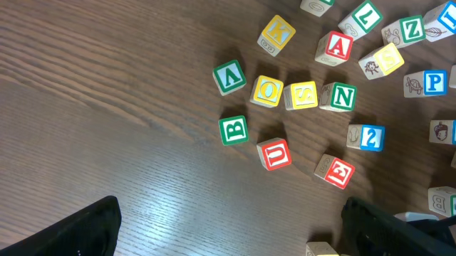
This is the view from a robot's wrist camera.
Which side of the turtle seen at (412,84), left or right in the camera view, faces away from the cube seen at (278,33)? Answer: right
If a laser dot intended for the cube seen at (278,33) fell on the turtle, would the dot be off to the left or right of where it should be? Answer: right
Sweeping upward from the bottom border of the picture, would the cube seen at (278,33) be reached before the turtle? Answer: no
